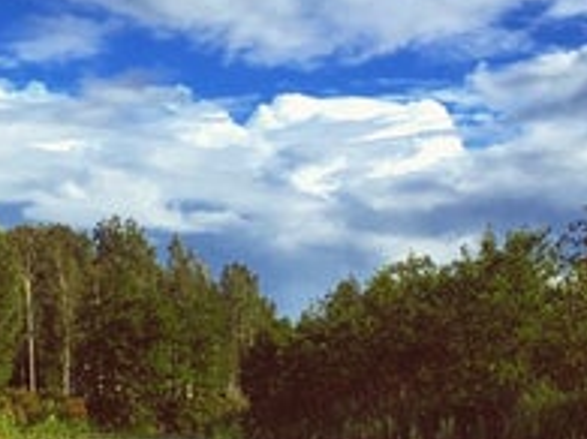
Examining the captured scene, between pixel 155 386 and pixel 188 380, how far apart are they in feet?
6.32

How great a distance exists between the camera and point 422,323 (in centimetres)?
4559

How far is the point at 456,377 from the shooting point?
42.3 meters

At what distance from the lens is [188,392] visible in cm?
7026

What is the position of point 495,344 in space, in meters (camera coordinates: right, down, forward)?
(5.86, 3.65, 41.39)

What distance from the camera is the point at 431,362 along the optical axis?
44700 mm

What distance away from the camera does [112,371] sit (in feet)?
233

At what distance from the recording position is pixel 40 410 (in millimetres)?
60676

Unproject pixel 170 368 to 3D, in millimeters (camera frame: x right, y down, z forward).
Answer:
(-6195, 7448, 69629)

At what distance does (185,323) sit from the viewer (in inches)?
2829

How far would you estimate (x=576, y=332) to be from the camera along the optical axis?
36660 millimetres

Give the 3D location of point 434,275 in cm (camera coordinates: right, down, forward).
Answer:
(481, 191, 4833)

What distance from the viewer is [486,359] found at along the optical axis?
41118 millimetres
